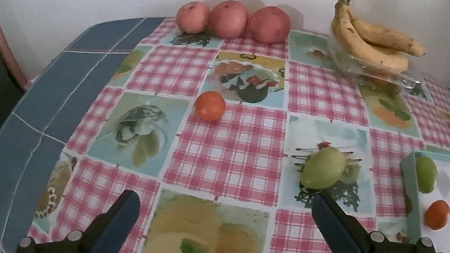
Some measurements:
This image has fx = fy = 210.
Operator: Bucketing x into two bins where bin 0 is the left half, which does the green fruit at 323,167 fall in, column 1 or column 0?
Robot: column 1
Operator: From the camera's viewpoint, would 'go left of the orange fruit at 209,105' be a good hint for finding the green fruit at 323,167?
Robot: no
